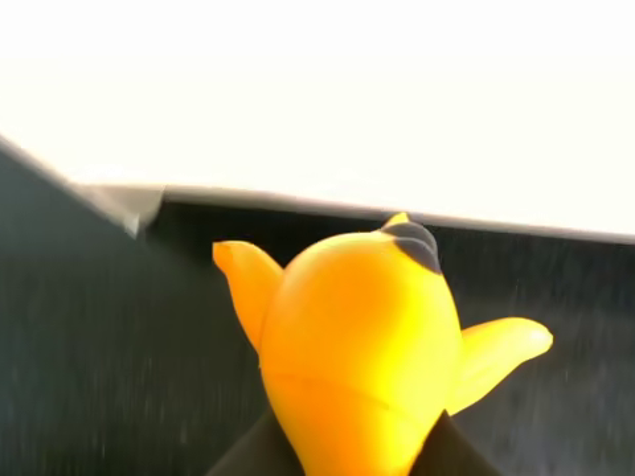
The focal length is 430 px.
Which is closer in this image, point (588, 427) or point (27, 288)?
point (588, 427)

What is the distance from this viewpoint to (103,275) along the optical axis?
32.0 centimetres

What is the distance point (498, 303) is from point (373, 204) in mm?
121

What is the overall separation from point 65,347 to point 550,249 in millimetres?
336

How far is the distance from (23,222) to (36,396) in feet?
0.465

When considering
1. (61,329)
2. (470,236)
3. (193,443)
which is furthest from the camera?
(61,329)

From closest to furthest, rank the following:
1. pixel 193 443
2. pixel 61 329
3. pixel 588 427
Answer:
pixel 588 427 → pixel 193 443 → pixel 61 329

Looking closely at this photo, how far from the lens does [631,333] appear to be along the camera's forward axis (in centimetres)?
24.7

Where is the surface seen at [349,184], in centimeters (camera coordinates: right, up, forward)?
(1.6, 2.6, 21.1)

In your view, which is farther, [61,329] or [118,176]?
[61,329]

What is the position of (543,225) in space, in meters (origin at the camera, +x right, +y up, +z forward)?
(0.101, 0.006, 0.189)

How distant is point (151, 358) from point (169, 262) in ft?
0.224

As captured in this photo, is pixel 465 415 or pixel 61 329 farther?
pixel 61 329

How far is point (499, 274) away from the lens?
0.896 feet

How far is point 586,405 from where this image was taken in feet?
0.777

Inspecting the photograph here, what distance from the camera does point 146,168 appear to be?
0.234 meters

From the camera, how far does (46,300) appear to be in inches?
12.56

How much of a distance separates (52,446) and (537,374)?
0.306 m

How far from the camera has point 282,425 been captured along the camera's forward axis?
7.0 cm

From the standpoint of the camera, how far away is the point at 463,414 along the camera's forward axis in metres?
0.247

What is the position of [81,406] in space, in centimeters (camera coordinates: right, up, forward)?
(-15.5, -11.1, 28.4)

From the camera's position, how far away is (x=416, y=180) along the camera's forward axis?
0.207 metres

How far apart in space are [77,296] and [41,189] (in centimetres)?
10.8
